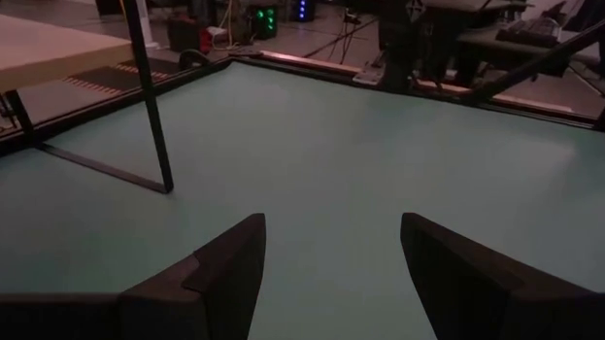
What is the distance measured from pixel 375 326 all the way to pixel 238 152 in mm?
263

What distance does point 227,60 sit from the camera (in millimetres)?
706

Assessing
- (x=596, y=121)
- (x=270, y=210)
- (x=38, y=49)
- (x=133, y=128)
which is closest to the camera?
(x=38, y=49)

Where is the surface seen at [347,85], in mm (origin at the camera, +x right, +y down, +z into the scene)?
(92, -175, 650)

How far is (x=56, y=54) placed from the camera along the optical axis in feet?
0.666

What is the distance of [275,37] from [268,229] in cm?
517.5

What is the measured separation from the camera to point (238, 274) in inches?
3.03

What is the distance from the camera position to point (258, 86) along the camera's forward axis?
2.003 ft

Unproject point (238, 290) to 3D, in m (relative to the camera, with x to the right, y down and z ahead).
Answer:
(-0.016, 0.030, 0.077)

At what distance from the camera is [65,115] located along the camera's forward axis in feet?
1.366

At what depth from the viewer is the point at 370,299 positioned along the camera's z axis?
232 mm

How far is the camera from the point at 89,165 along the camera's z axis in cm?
35.1

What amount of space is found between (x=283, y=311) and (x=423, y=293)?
154 mm

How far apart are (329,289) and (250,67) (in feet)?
1.939

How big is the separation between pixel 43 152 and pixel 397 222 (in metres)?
0.410

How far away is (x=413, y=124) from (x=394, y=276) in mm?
316

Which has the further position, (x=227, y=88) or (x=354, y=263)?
(x=227, y=88)

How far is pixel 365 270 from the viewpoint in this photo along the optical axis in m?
0.255

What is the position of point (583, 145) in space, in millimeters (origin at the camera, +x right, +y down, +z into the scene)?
(438, -39, 482)

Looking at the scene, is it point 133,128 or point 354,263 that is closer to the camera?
point 354,263

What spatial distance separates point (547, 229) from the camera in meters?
0.311

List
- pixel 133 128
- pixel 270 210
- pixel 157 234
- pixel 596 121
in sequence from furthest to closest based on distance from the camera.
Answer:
pixel 596 121 > pixel 133 128 > pixel 270 210 > pixel 157 234

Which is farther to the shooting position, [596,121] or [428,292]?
[596,121]
